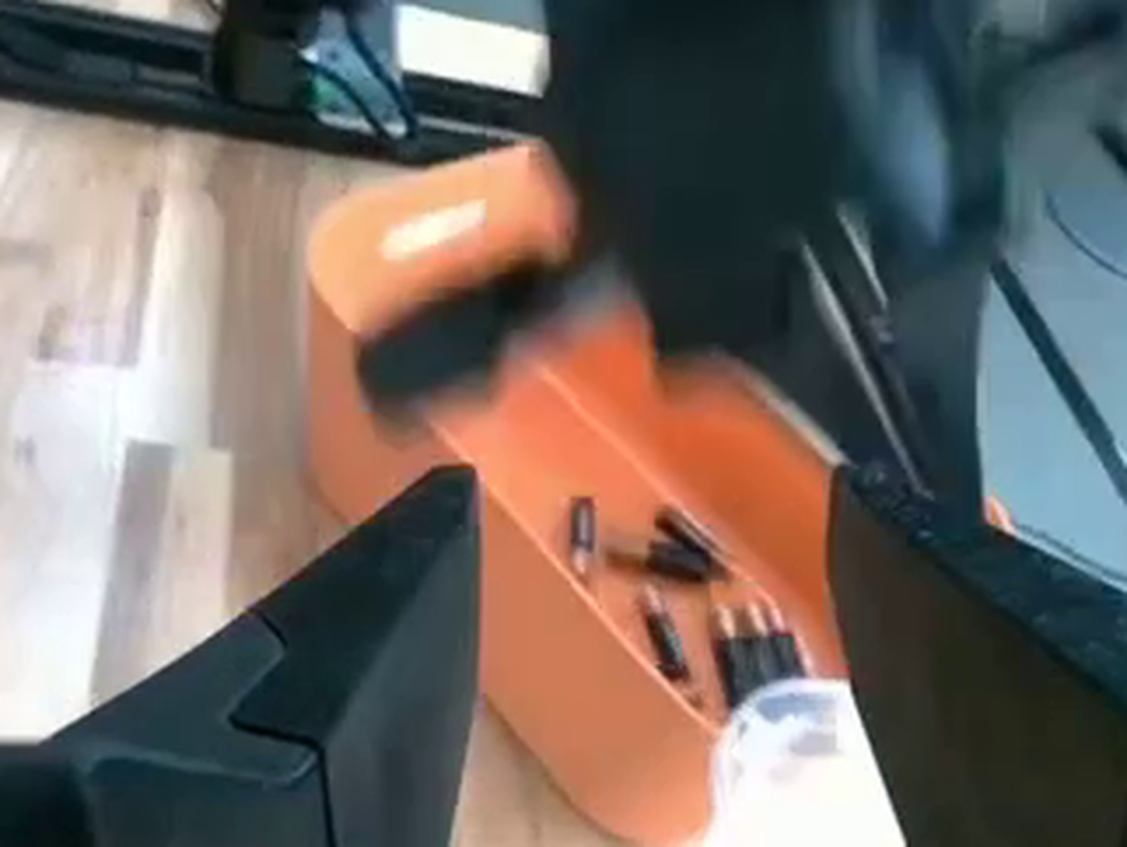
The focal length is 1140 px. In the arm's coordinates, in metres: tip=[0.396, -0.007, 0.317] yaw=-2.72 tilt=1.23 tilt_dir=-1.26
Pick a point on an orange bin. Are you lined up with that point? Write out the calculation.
Orange bin: pixel (544, 600)
Where the gripper would land if it went straight down: below the image
Offset right in the image ~ 0.054 m
Offset up in the image ~ 0.152 m
Image right, in the arm's axes = (cos(yaw), sin(yaw)) = (cos(-2.72), sin(-2.72)) = (-0.912, -0.409)
Image up, in the arm's axes = (-sin(yaw), cos(yaw)) = (0.409, -0.912)
Move = offset right * image right + offset up * image up = 0.054 * (-0.912, -0.409) + 0.152 * (0.409, -0.912) = (0.013, -0.161) m
New position = tip + move = (0.396, -0.007) + (0.013, -0.161) = (0.409, -0.168) m
Length of the move = sqrt(0.013**2 + (-0.161)**2) = 0.162 m
Lined up (within 0.02 m)? 0.162 >= 0.02, so no
